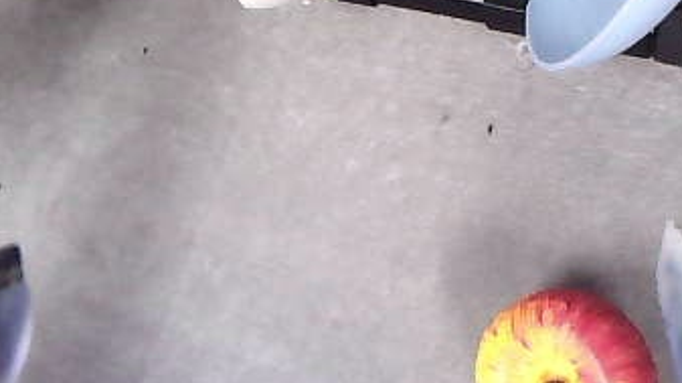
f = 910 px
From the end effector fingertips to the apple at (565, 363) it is 24.9 cm.
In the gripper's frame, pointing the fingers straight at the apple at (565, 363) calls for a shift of 8.3 cm right and 15.3 cm down.
